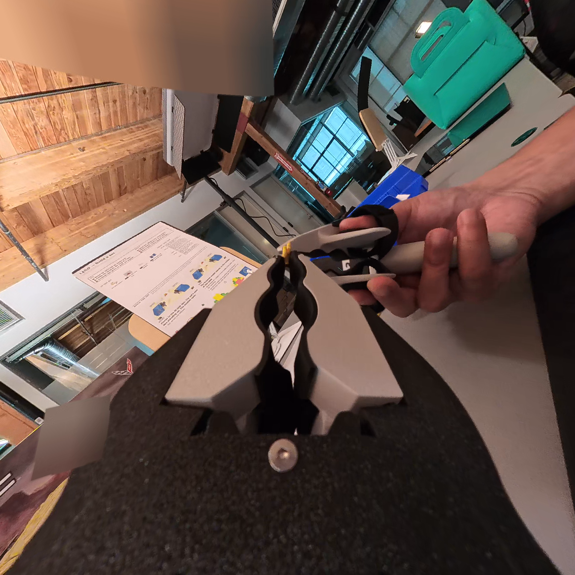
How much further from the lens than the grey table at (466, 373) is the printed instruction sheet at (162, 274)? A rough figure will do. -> about 0.44 m
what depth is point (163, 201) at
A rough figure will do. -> about 4.43 m
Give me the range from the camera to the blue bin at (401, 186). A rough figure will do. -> about 0.58 m
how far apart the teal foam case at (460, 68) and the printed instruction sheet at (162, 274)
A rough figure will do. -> about 1.28 m
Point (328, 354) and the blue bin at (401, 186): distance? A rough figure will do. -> about 0.63 m
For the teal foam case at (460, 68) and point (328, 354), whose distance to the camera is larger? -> the teal foam case at (460, 68)
